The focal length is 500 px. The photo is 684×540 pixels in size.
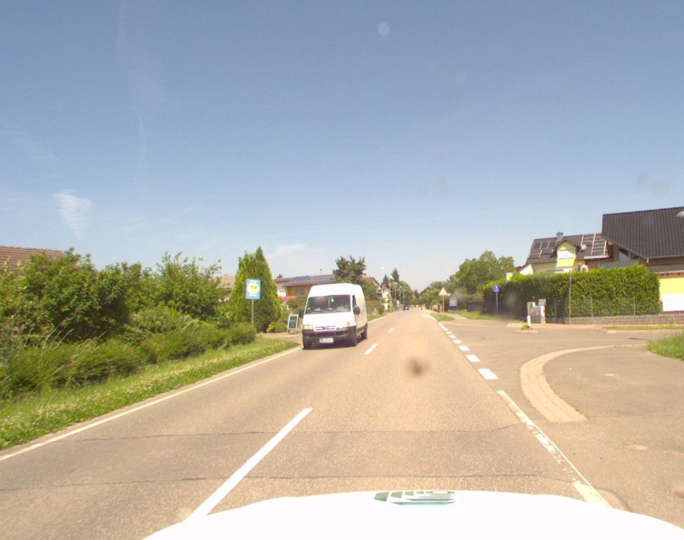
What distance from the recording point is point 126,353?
41.1 feet

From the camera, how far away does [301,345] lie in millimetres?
20620

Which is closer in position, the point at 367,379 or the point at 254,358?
the point at 367,379

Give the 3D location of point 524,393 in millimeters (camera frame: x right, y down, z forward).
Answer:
(2994, 1985, 7669)

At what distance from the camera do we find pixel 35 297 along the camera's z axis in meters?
11.9

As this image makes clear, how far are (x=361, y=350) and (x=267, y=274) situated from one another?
1930 cm

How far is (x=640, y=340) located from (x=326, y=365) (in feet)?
41.6

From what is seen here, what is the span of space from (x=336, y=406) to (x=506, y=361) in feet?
21.2

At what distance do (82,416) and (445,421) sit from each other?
5.49 meters

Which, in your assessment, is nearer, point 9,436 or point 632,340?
point 9,436

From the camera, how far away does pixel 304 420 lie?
6585 millimetres

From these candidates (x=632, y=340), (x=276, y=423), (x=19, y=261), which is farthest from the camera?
(x=632, y=340)

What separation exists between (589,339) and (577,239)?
58421mm

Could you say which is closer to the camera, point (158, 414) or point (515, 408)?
point (515, 408)

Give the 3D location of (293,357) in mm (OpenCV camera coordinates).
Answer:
(-1424, 2717, 15719)

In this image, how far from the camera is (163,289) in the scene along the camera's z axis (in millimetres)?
18723

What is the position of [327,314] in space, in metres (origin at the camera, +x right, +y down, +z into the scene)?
(-0.44, 1.71, 19.16)

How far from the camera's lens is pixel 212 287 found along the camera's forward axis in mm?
19880

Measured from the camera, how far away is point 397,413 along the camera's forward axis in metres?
6.70

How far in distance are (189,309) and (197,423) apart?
1273 cm

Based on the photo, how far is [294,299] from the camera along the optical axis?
3117 inches

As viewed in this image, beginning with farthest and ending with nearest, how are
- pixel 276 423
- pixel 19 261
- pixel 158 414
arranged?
pixel 19 261 → pixel 158 414 → pixel 276 423

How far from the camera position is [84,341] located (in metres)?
13.0
